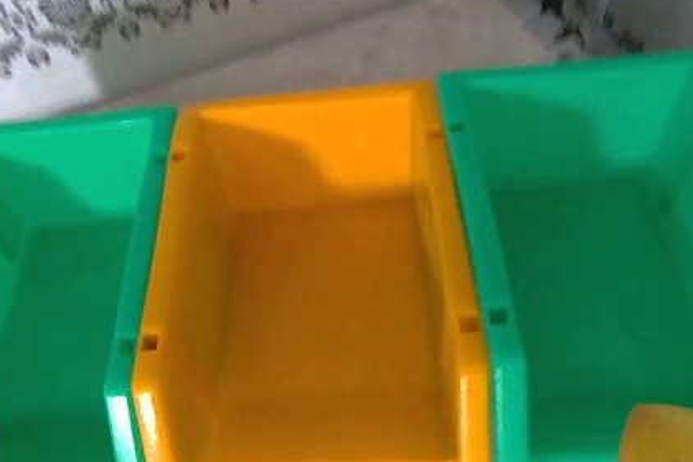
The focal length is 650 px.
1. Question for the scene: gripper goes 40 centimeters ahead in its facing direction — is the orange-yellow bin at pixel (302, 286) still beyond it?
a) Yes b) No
b
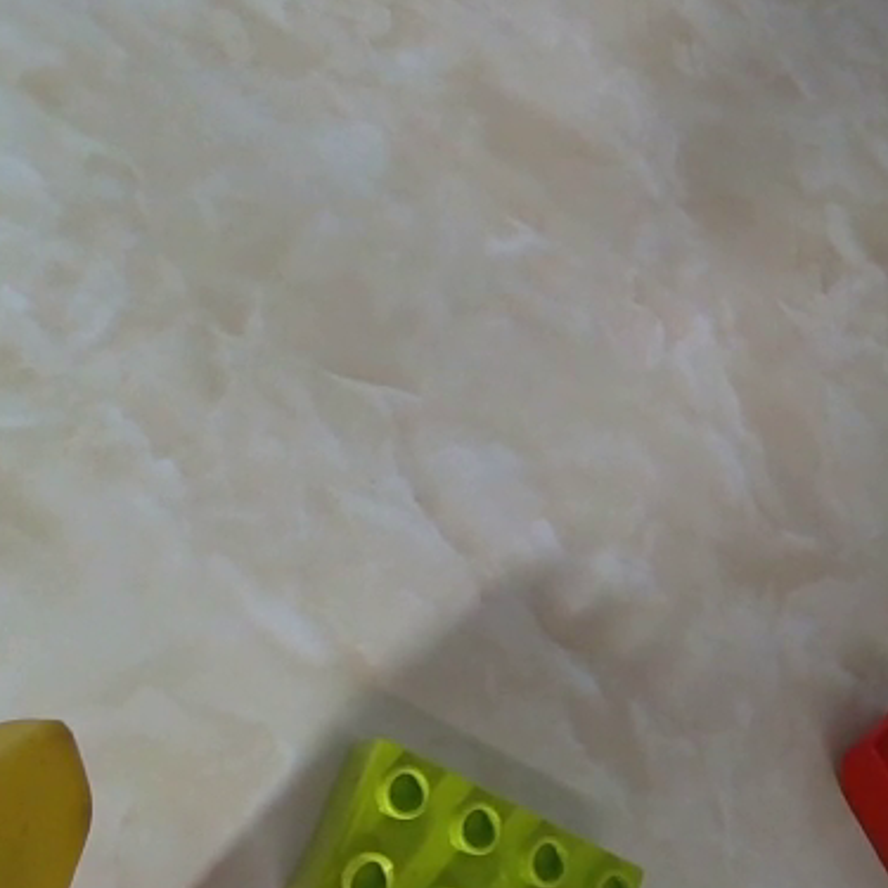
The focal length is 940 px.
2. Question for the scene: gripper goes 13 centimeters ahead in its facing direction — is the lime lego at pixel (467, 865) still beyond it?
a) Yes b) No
b
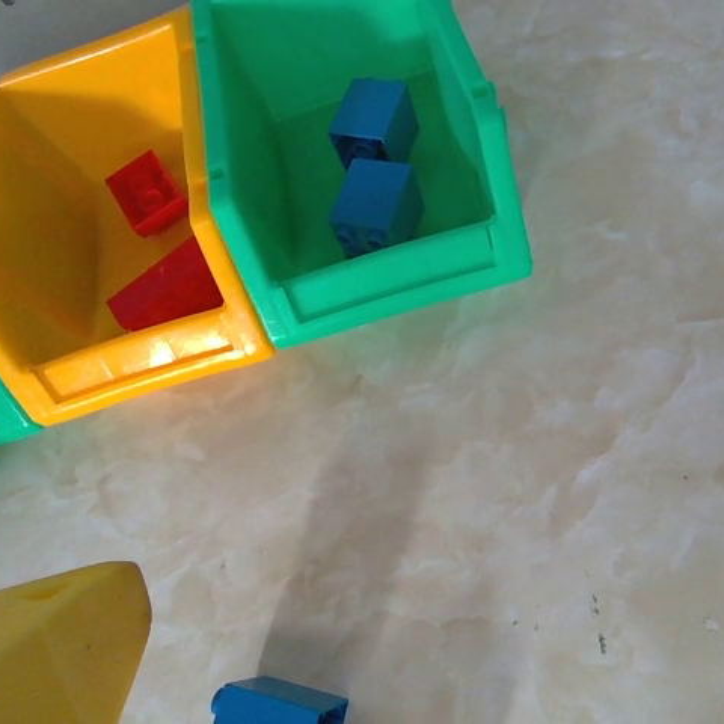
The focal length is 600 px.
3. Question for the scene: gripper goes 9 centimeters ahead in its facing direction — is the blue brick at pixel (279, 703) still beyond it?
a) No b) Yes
a
